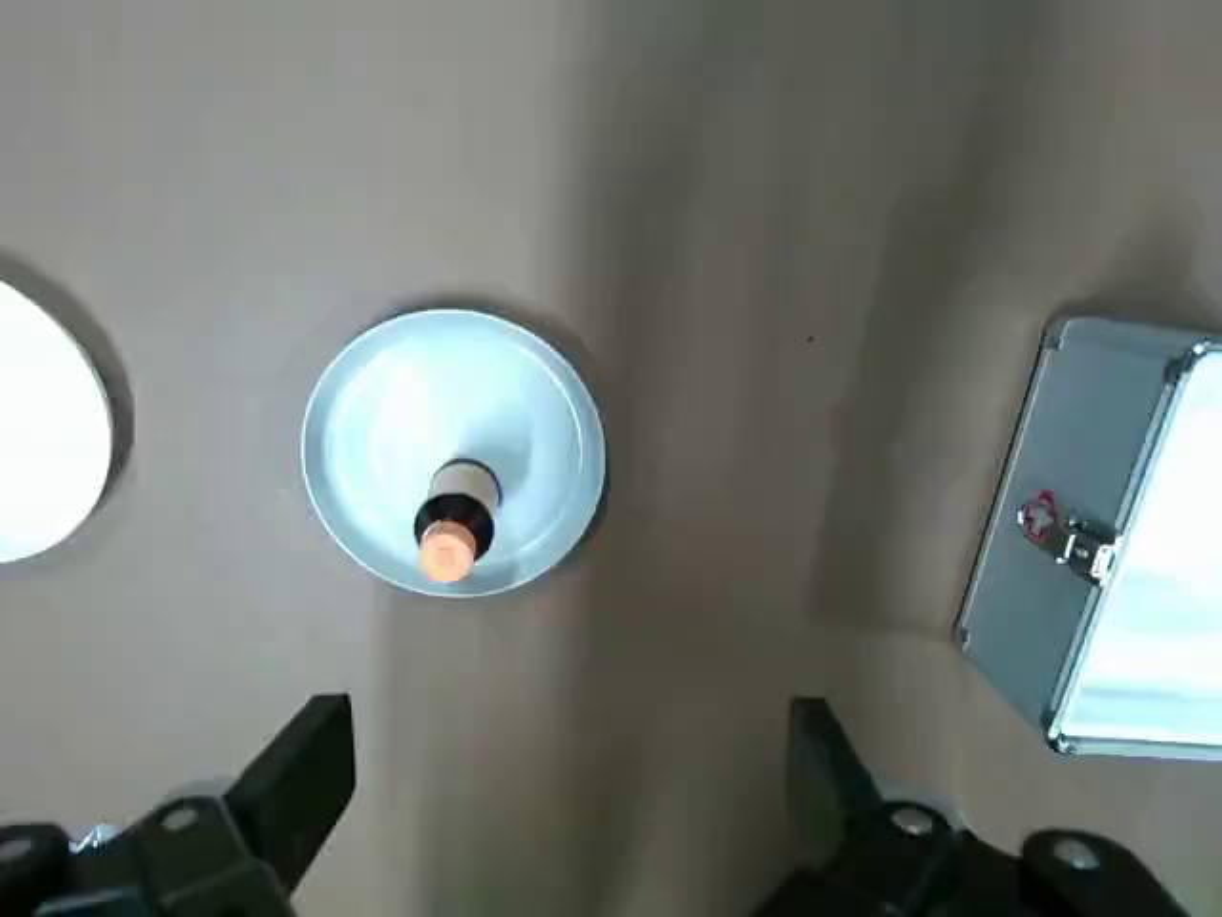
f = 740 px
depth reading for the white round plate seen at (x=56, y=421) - 0.438 meters
